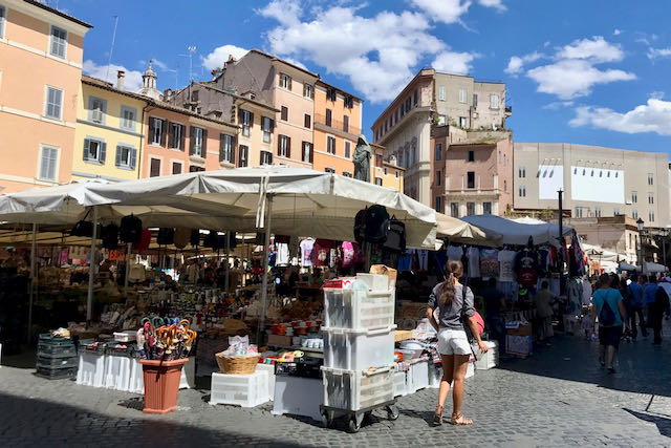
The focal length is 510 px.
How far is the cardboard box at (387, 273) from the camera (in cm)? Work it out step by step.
Endpoints: (370, 266), (396, 282)
Physical size ≈ 35.7 cm
Size in the image = √((396 - 370)² + (282 - 266)²) = 31 px
Depth = focal length × physical size / size in the image = 510 × 35.7 / 31 = 587.3 cm
